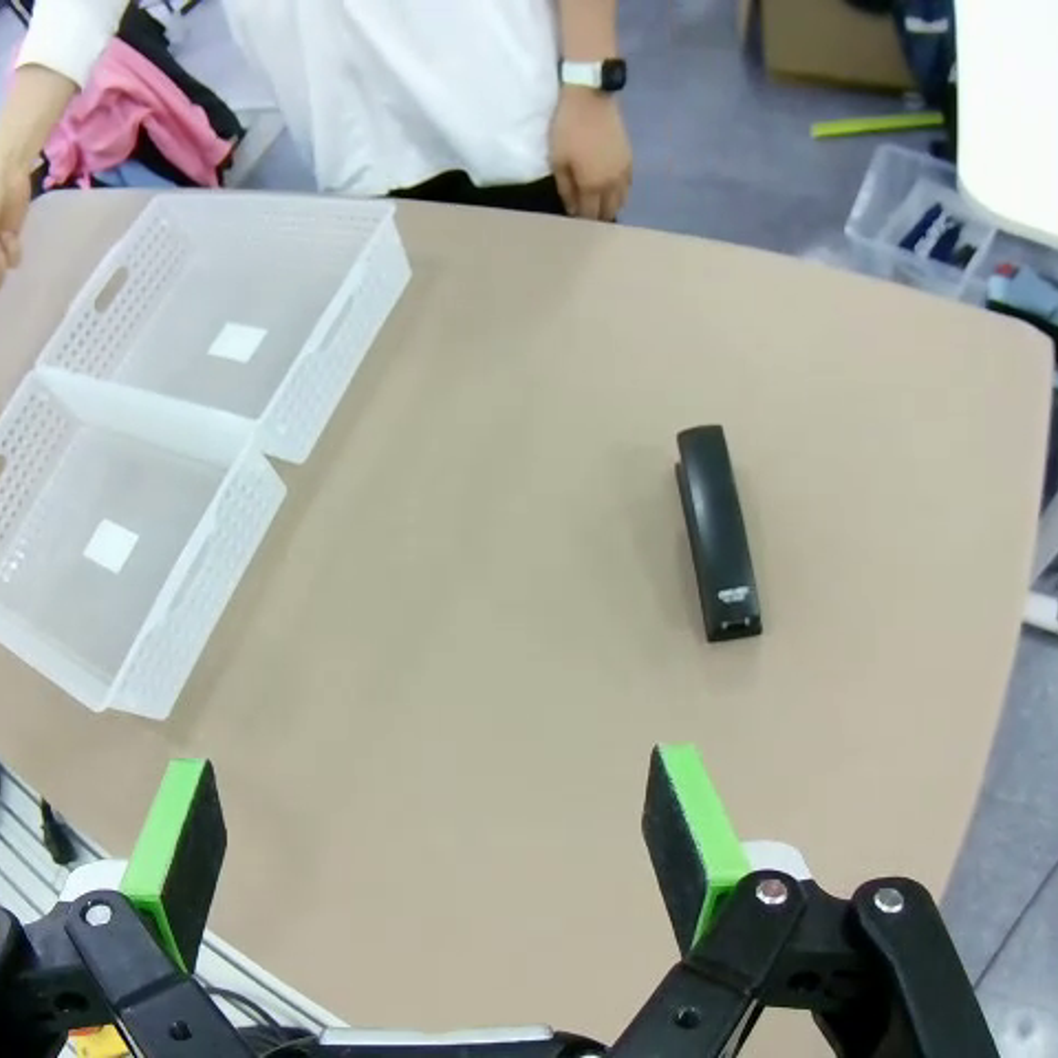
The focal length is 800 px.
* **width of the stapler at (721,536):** 3.1 cm
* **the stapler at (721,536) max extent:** 12.2 cm
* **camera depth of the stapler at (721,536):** 41.8 cm
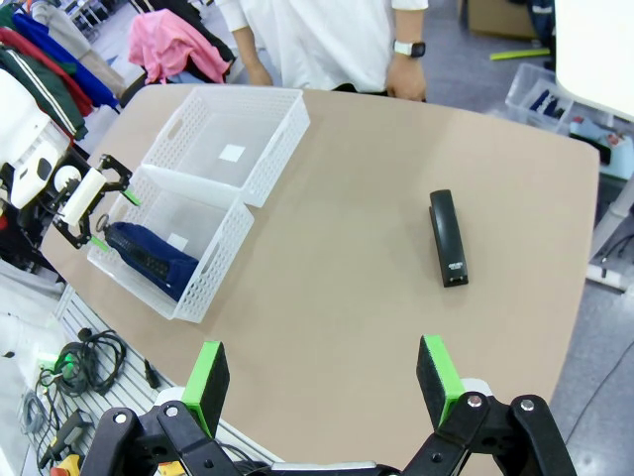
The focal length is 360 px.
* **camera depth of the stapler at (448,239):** 41.9 cm
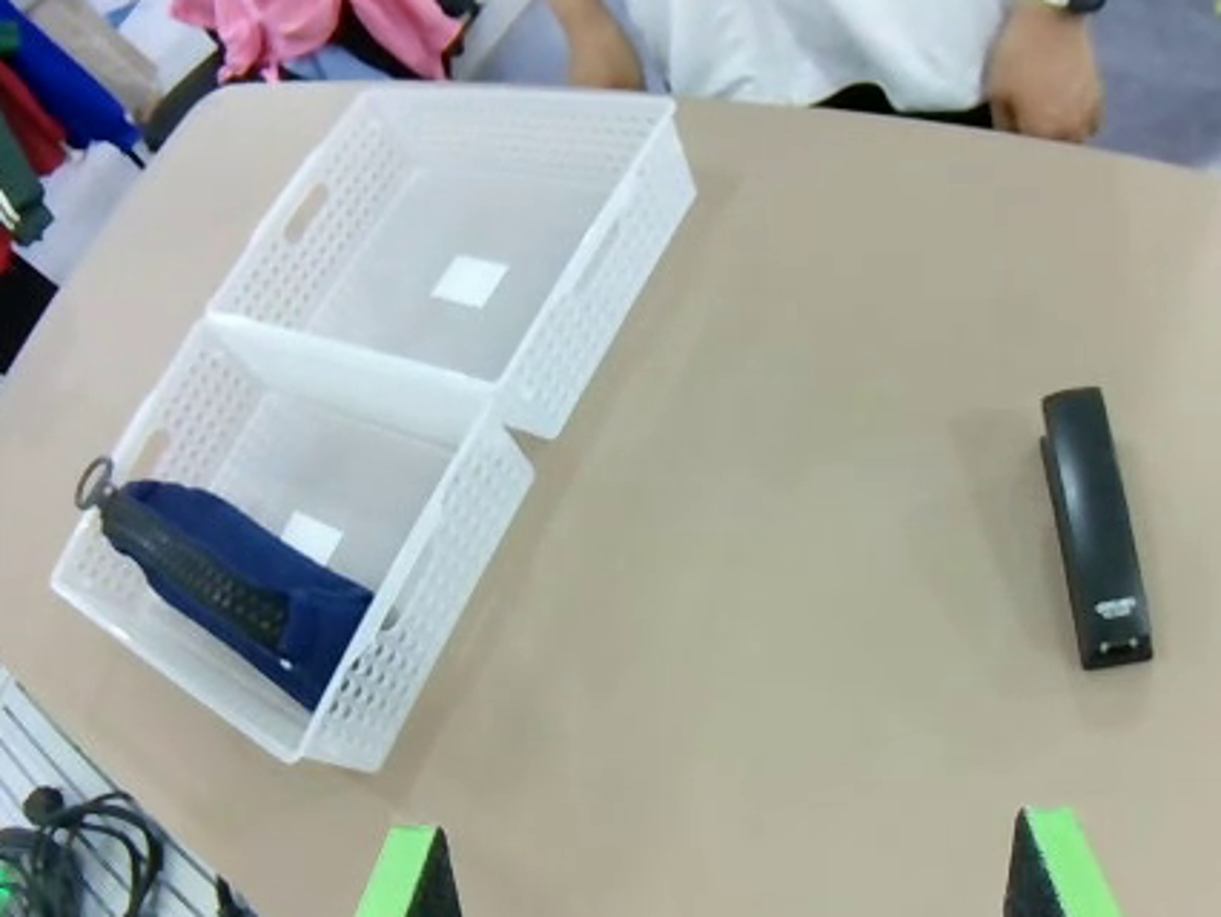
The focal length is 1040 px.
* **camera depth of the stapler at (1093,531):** 42.1 cm
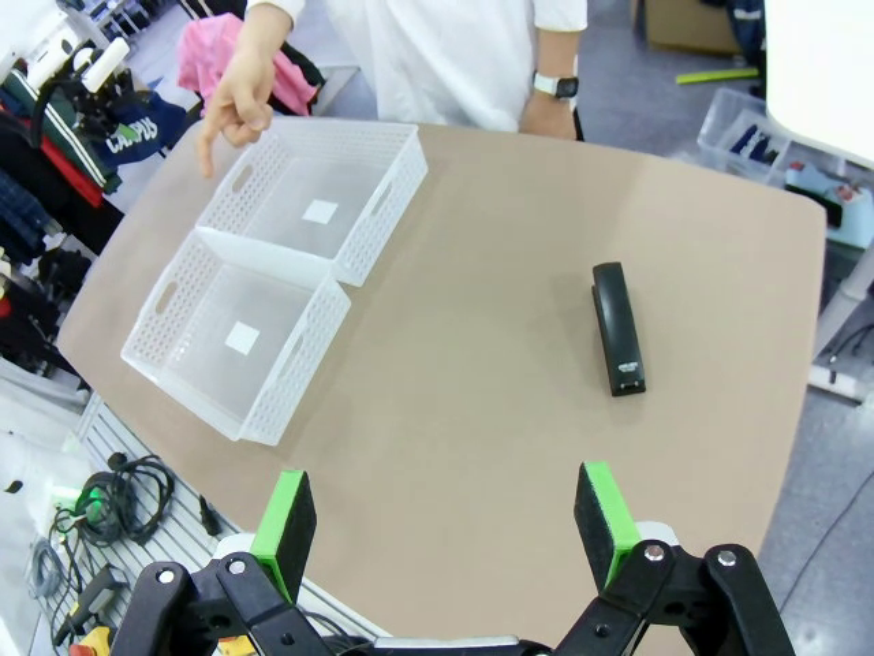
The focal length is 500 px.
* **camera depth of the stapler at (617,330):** 42.0 cm
